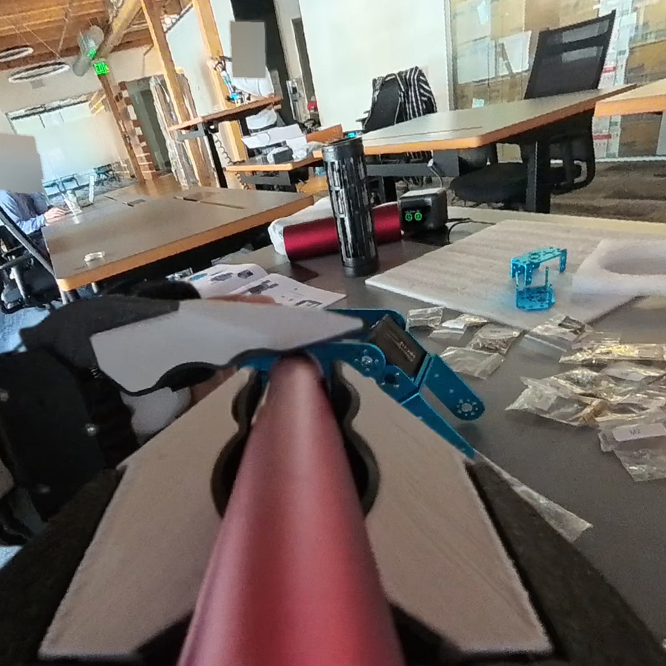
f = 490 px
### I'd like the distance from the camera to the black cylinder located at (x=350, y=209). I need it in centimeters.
about 73.0 cm

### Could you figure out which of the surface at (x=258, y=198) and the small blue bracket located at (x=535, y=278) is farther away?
the surface at (x=258, y=198)

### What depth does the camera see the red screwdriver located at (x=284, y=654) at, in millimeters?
about 43 mm

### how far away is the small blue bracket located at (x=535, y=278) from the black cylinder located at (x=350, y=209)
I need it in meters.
about 0.269 m

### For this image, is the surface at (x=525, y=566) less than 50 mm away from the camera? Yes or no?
no

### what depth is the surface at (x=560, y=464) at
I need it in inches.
about 12.8 in

